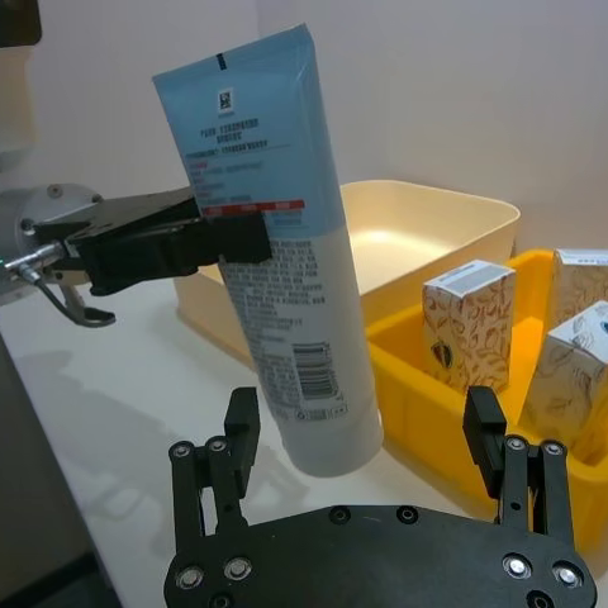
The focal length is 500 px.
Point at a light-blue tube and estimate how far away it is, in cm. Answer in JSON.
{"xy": [245, 113], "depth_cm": 16.5}
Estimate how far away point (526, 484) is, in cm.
13.3
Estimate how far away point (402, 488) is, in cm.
31.6
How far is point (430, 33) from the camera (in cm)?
57.3
